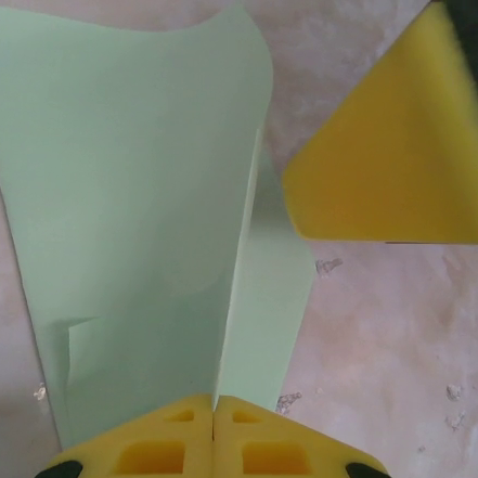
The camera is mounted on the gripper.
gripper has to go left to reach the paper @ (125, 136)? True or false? True.
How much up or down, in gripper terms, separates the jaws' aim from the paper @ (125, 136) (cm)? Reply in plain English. In the gripper's frame, the paper @ (125, 136) sits relative to its pointing line, up or down, at 4.9 cm up.
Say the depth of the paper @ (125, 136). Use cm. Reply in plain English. The paper @ (125, 136) lies at roughly 13.5 cm from the camera.
